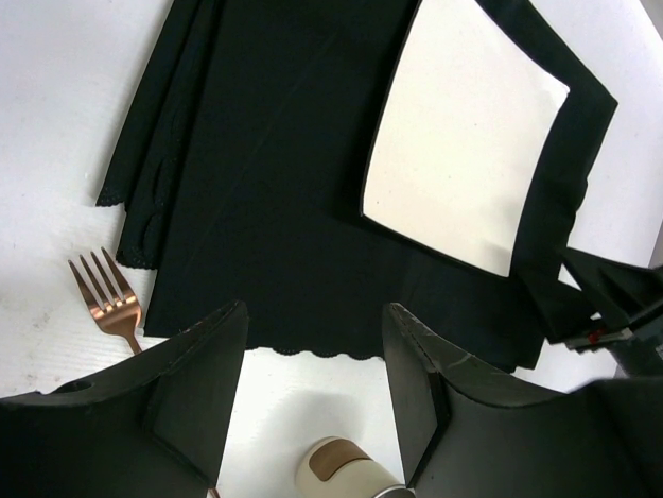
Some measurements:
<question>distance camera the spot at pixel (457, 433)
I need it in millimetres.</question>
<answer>I'd say 64 mm.</answer>
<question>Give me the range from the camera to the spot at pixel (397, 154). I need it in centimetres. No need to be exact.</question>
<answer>About 33 cm from the camera.</answer>
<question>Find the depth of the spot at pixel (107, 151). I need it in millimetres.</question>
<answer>Roughly 243 mm from the viewpoint.</answer>
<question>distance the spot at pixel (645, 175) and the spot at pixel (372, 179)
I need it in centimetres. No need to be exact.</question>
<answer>Around 55 cm.</answer>
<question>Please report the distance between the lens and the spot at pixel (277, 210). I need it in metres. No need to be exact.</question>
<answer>Depth: 0.30 m.</answer>
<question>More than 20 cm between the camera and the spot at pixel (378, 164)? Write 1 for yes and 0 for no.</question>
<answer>1</answer>
